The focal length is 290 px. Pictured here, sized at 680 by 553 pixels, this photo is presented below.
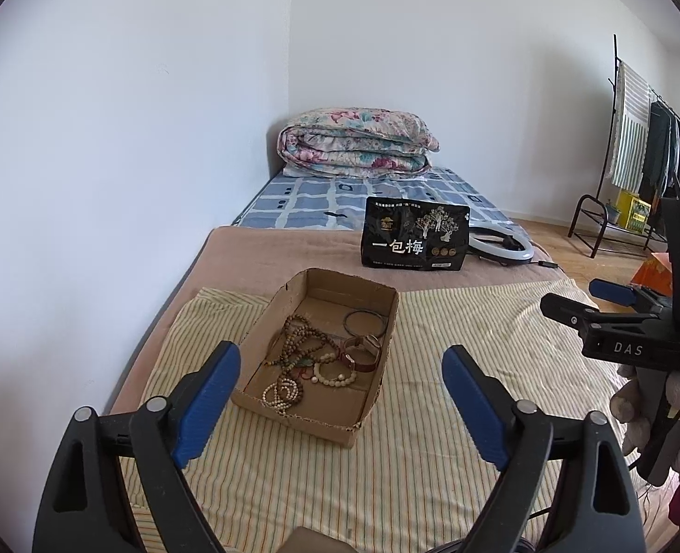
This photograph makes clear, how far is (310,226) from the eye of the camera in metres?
0.799

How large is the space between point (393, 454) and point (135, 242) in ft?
1.628

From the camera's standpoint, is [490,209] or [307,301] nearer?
[307,301]

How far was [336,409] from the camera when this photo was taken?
1.093ft

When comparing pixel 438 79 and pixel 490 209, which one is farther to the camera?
pixel 438 79

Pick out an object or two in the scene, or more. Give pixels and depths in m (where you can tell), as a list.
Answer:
- dark bangle [362,322]
- watch [365,350]: 0.418 m
- clothes rack [644,161]
- folded floral quilt [358,143]: 1.189 m
- open cardboard box [383,301]: 0.471 m
- striped cloth [424,410]: 0.336 m

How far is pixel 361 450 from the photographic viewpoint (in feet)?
0.960

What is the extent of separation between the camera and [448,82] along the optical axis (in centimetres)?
136.9

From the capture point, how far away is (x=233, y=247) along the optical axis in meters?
0.651

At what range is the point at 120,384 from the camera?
333mm

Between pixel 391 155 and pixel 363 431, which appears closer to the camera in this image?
pixel 363 431

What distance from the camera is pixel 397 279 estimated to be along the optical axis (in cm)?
58.7

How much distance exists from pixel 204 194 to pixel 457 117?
5.222 ft

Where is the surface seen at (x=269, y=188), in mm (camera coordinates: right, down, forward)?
(-292, -362, 1116)

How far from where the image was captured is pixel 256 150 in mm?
1019

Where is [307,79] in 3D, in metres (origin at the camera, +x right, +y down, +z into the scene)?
(-0.189, -1.154, 1.388)

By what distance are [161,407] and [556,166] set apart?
243.6 centimetres

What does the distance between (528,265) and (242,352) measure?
0.721 metres
